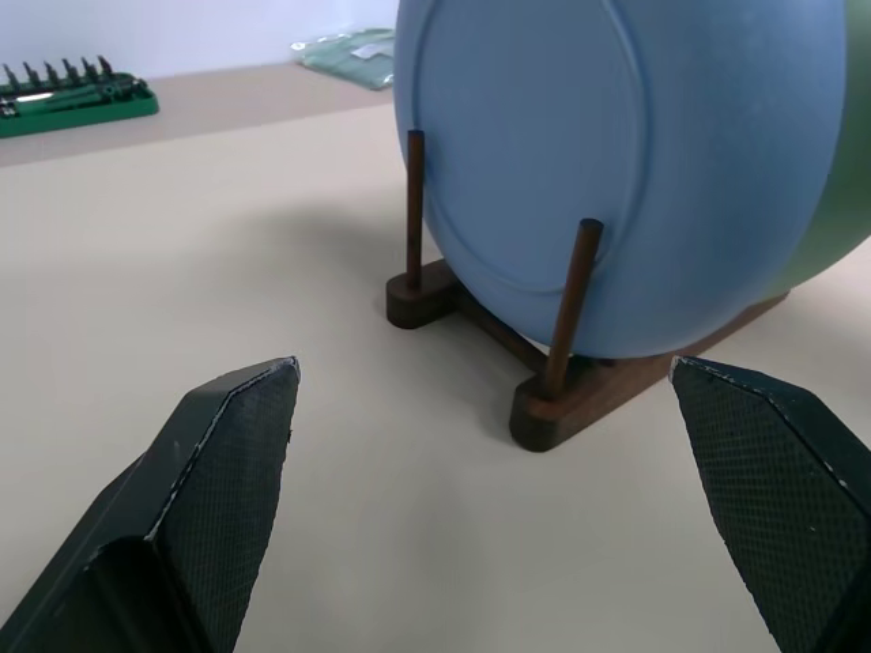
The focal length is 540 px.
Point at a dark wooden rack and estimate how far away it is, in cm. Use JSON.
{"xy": [573, 391], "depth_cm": 21.8}
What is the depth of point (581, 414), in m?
0.22
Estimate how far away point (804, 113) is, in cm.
13.1
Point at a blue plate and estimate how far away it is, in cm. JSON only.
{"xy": [675, 121], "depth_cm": 13.8}
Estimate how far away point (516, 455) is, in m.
0.21
